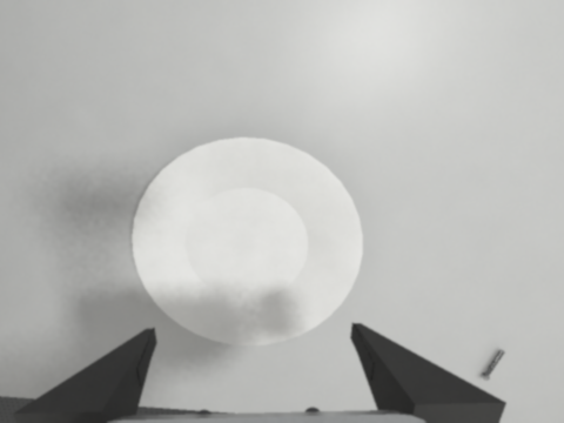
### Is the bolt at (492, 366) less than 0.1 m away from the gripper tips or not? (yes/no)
No

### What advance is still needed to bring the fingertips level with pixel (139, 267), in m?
0.078 m

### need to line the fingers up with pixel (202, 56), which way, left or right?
Left

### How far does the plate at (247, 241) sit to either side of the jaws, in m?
Left 0.002 m

